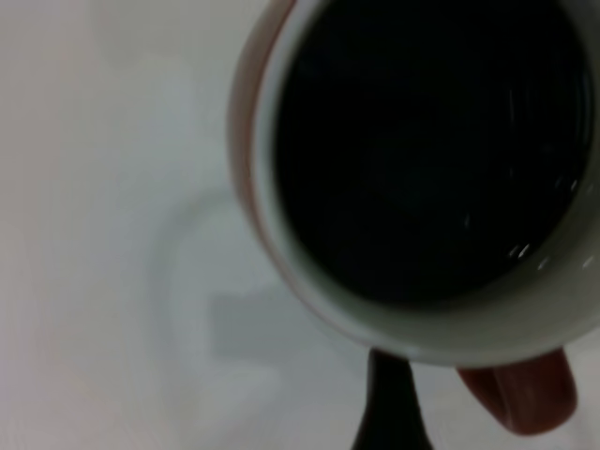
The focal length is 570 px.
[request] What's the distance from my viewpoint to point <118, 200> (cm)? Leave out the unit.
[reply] 19.7
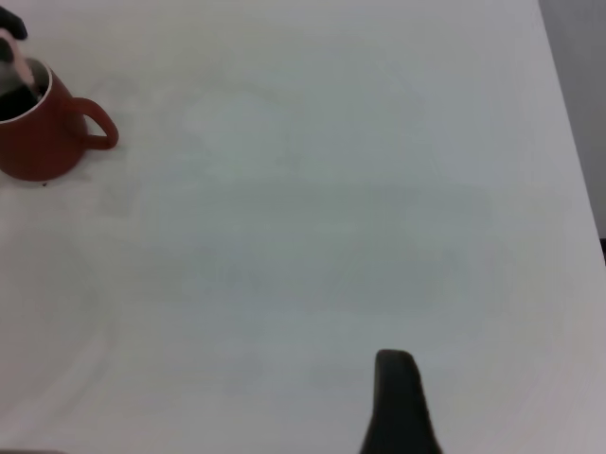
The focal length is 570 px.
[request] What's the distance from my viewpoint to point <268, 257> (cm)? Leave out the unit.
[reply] 52.5
